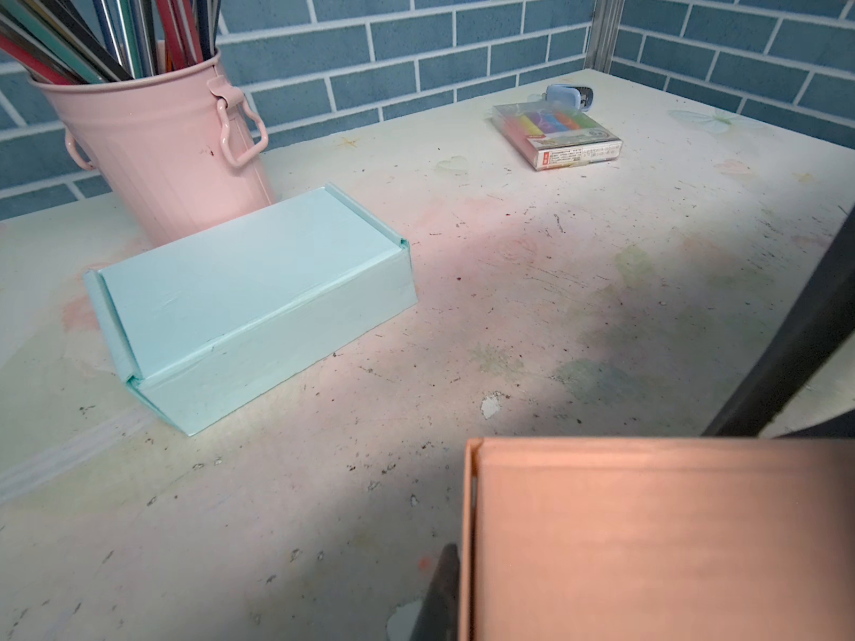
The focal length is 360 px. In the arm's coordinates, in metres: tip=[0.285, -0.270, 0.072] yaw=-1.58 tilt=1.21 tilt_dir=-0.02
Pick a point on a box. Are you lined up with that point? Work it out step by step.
Box: at (223, 310)
Spot straight below the gripper: (468, 559)
Error right in the picture ~ -0.127 m
Error up in the picture ~ 0.118 m
Picture right, in the arm's axes = (cos(yaw), sin(yaw)) = (cos(-1.58), sin(-1.58)) = (-0.009, -1.000)
Picture up, in the arm's axes = (-sin(yaw), cos(yaw)) = (1.000, -0.009)
Move = error right * picture right + error up * picture up = -0.127 * (-0.009, -1.000) + 0.118 * (1.000, -0.009) = (0.119, 0.126) m
Target = tip + move = (0.285, -0.270) + (0.119, 0.126) = (0.404, -0.144) m
Distance to move = sqrt(0.119**2 + 0.126**2) = 0.173 m
Lined up (within 0.02 m)? 0.173 >= 0.02, so no
